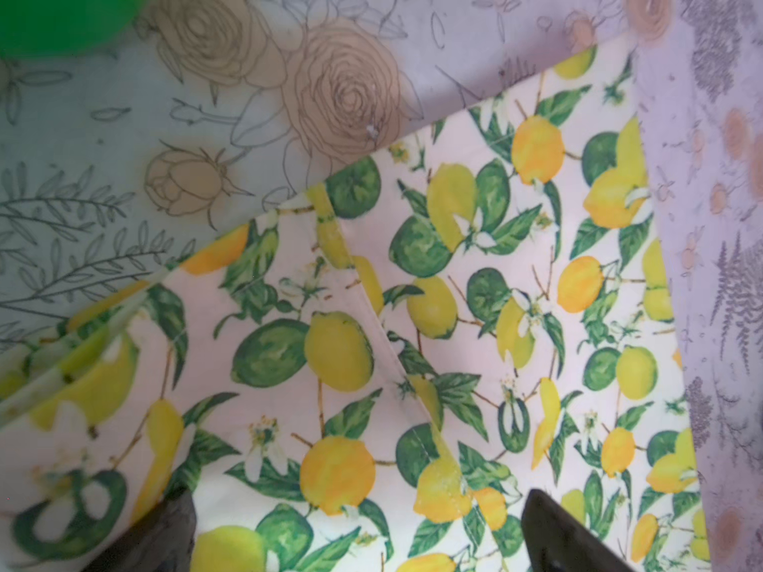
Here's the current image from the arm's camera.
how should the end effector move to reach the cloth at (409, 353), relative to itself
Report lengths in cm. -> 1.9cm right, 2.1cm up and 4.1cm forward
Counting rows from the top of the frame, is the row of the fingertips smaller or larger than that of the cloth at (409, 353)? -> larger
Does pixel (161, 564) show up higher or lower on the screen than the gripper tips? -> lower
